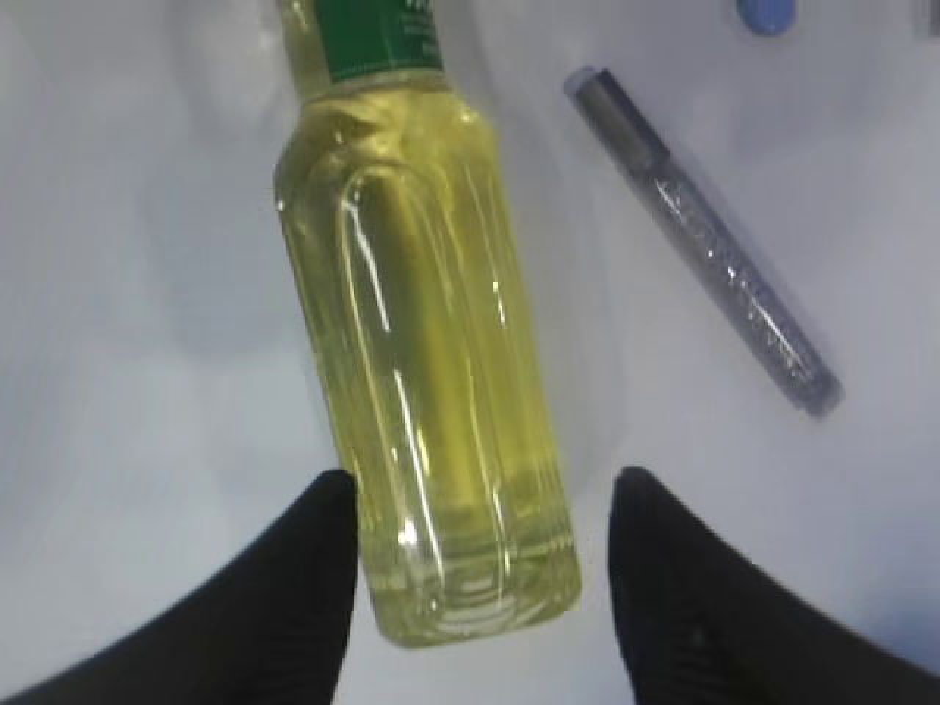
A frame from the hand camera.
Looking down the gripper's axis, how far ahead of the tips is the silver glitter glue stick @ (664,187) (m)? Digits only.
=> 0.122
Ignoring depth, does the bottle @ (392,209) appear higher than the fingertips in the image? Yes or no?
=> yes
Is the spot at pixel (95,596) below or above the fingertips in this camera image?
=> below
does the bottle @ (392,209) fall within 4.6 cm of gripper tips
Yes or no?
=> no
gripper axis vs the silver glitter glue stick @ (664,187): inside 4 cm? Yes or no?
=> no
